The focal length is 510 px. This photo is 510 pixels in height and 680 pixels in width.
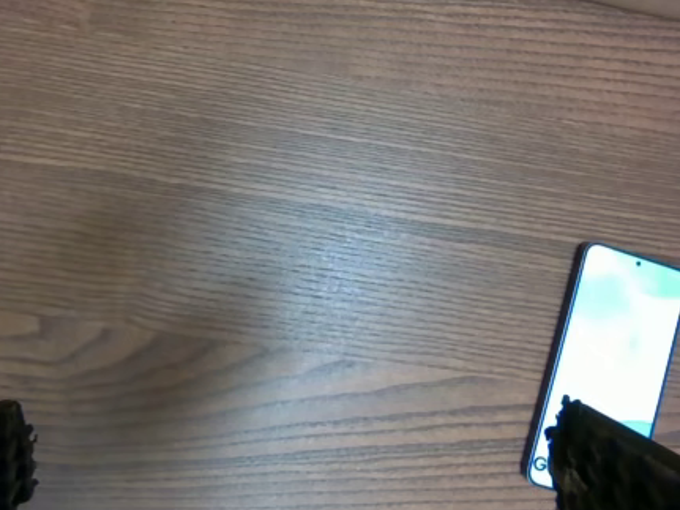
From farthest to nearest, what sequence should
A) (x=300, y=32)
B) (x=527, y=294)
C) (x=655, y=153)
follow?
(x=655, y=153), (x=527, y=294), (x=300, y=32)

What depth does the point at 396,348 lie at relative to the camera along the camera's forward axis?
325 mm

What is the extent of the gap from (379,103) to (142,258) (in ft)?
0.573

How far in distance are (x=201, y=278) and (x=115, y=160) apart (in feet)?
0.284

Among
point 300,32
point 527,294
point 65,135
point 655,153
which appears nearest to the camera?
point 65,135

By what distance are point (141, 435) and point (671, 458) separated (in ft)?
0.913

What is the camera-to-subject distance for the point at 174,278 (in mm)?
295

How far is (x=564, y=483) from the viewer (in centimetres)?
9.4

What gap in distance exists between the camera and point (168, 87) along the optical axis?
0.297m

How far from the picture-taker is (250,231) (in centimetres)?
30.6

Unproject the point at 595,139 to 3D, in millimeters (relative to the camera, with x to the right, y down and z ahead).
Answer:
(168, -77, 361)

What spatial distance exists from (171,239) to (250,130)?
8.2cm

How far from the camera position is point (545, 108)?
1.158 feet

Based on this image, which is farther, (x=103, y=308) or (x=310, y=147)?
(x=310, y=147)

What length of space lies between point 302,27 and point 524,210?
0.603ft

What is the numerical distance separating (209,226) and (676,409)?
1.082 feet

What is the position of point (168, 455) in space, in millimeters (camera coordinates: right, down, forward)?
(-101, 118, 292)

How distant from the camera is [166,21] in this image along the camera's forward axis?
11.74 inches

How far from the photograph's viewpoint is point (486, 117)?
0.343 metres

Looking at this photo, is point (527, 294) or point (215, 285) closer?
point (215, 285)

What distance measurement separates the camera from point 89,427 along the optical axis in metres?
0.282

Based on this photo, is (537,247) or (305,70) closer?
(305,70)

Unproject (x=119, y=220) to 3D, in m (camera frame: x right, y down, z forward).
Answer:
(-0.130, -0.020, 0.289)
